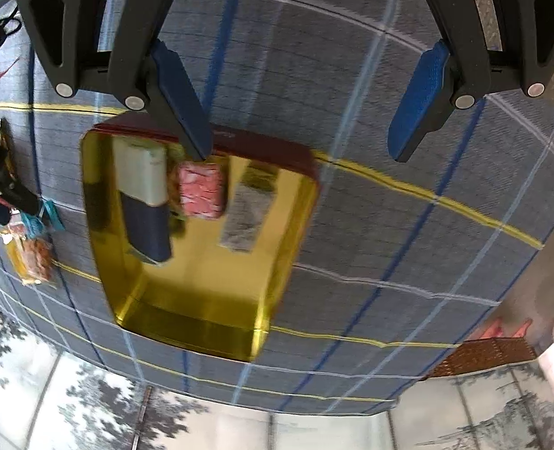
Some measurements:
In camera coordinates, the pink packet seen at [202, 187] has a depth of 193 mm.
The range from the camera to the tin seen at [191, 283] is 288 mm.
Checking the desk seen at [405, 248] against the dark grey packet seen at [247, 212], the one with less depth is the dark grey packet.
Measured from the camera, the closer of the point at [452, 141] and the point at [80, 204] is the point at [452, 141].
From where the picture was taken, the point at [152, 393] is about 812 mm away.
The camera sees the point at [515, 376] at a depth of 1006 mm.
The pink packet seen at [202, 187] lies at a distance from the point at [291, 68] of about 105 mm.
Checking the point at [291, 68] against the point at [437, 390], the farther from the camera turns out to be the point at [437, 390].
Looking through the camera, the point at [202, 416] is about 806 mm away.
